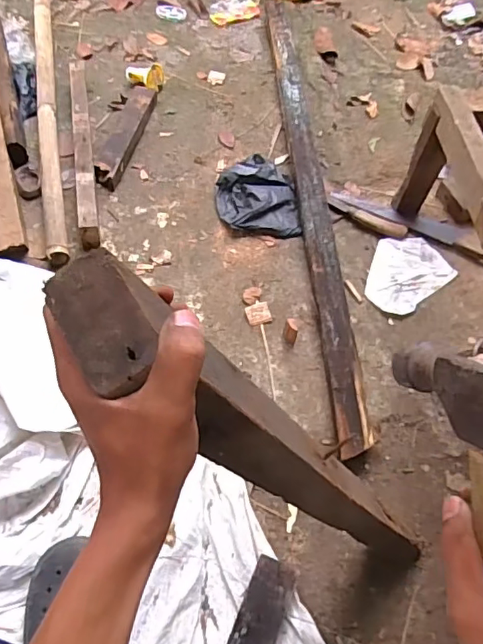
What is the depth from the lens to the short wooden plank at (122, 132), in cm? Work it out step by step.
Edges: (147, 88), (99, 183)
Actual size across the view: about 27.0 cm
Size in pixels = sqrt((147 - 99)^2 + (183 - 88)^2) = 106 px
Focal length: about 520 px
Distance = focal length * actual size / size in pixels = 520 * 27.0 / 106 = 132.5 cm
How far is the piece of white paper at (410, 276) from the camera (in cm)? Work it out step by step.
Edges: (367, 275), (457, 275)
Actual size across the view: about 19.0 cm
Size in pixels = 457 - 367 = 90 px
Distance = focal length * actual size / size in pixels = 520 * 19.0 / 90 = 109.8 cm
